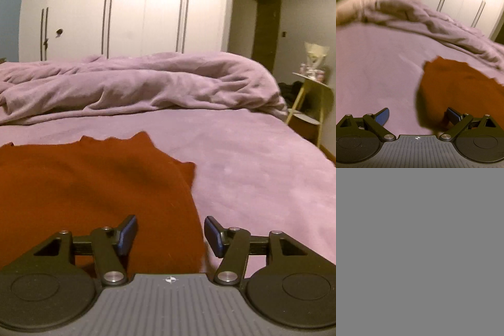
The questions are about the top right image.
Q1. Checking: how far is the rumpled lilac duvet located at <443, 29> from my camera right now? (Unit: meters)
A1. 0.434 m

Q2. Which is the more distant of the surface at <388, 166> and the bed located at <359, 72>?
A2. the bed located at <359, 72>

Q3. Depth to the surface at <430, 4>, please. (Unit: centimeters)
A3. 145.9 cm

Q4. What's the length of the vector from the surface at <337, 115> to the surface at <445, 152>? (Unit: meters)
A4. 0.165 m

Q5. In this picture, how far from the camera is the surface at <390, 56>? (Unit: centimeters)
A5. 26.1 cm

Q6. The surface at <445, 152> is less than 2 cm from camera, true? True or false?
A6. false

